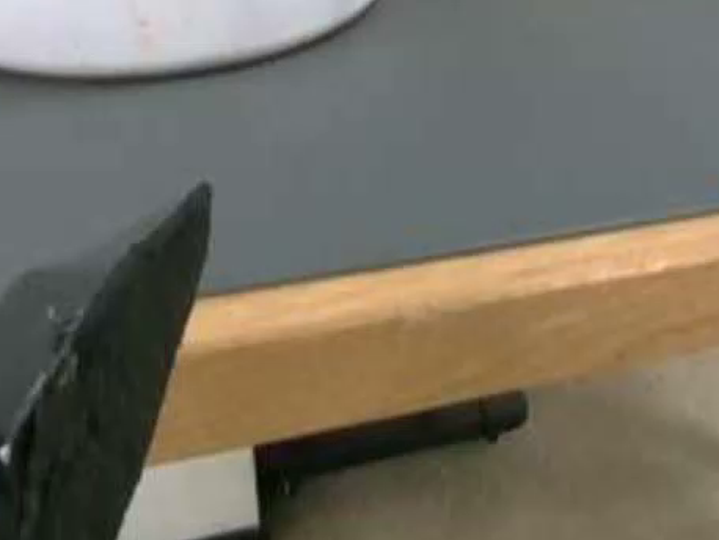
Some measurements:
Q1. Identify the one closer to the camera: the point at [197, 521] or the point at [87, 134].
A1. point at [87, 134]

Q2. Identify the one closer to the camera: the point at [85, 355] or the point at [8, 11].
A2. point at [85, 355]

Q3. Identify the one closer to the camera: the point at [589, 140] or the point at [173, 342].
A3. point at [173, 342]

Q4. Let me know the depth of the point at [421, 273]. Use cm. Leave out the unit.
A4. 19.0

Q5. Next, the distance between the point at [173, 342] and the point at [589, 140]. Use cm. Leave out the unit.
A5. 15.6

